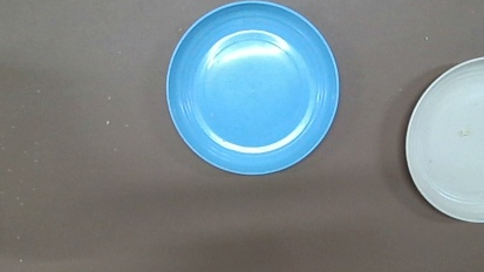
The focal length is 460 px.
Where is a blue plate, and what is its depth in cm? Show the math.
Location: (252, 87)
Edge pixels: (252, 1), (252, 174)
Apparent size = 174 - 1 = 173 px
Real size ≈ 19.9 cm
Distance from the camera = focal length × real size / apparent size = 460 × 19.9 / 173 = 52.9 cm
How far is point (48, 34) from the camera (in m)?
0.537
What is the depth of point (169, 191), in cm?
56.9
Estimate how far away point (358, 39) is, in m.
0.540
